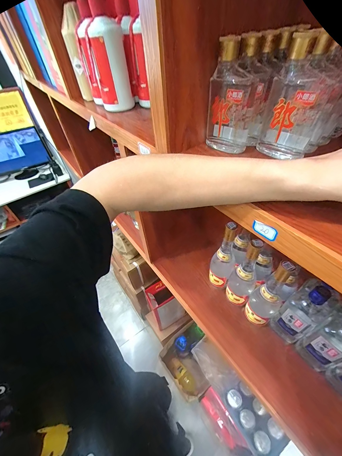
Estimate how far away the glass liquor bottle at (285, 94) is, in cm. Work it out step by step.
Opposite edges: (312, 30), (279, 159)
Real span ≈ 17.2 cm
Span in pixels = √((312 − 279)² + (159 − 30)²) = 133 px
Focal length ≈ 200 px
Distance from the camera = focal length × real span / span in pixels = 200 × 17.2 / 133 = 25.9 cm
